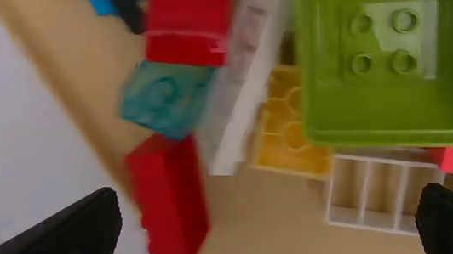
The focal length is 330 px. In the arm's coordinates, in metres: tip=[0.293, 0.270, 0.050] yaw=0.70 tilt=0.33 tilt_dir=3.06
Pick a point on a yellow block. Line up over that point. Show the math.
Yellow block: pixel (286, 141)
Where the gripper would land: (295, 142)
Offset right in the picture ≈ -0.004 m
Offset up in the picture ≈ 0.000 m
Picture right, in the arm's axes = (cos(yaw), sin(yaw)) = (cos(0.70), sin(0.70)) = (0.765, 0.644)
Picture up, in the arm's axes = (-sin(yaw), cos(yaw)) = (-0.644, 0.765)
Move = offset right × picture right + offset up × picture up = -0.004 × (0.765, 0.644) + 0.000 × (-0.644, 0.765) = (-0.003, -0.003) m
New position = tip + move = (0.293, 0.270) + (-0.003, -0.003) = (0.290, 0.267) m
Length of the move = √((-0.003)² + (-0.003)²) = 0.004 m
Lined up before moving (within 0.02 m)? 0.004 < 0.02, so yes
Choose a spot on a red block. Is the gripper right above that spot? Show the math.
Red block: pixel (171, 205)
Where the gripper would land: (295, 142)
Offset right in the picture ≈ -0.058 m
Offset up in the picture ≈ -0.036 m
Picture right, in the arm's axes = (cos(yaw), sin(yaw)) = (cos(0.70), sin(0.70)) = (0.765, 0.644)
Picture up, in the arm's axes = (-sin(yaw), cos(yaw)) = (-0.644, 0.765)
Move = offset right × picture right + offset up × picture up = -0.058 × (0.765, 0.644) + (-0.036) × (-0.644, 0.765) = (-0.021, -0.065) m
New position = tip + move = (0.293, 0.270) + (-0.021, -0.065) = (0.272, 0.205) m
Length of the move = √((-0.021)² + (-0.065)²) = 0.068 m
Lined up (within 0.02 m)? 0.068 ≥ 0.02, so no
